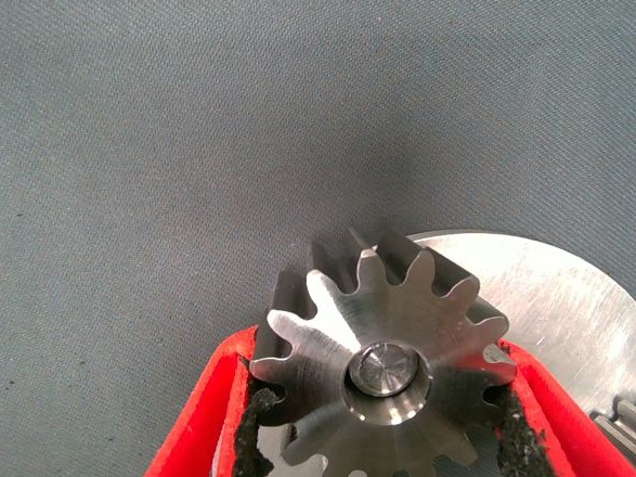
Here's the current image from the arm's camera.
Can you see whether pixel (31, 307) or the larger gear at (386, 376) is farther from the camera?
Pixel (31, 307)

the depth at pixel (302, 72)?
About 10.5 cm

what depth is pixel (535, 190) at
About 11.4 cm

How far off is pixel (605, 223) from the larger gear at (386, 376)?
About 8.5 cm

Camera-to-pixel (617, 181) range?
About 11.6 cm

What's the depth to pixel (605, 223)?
About 11.7 cm

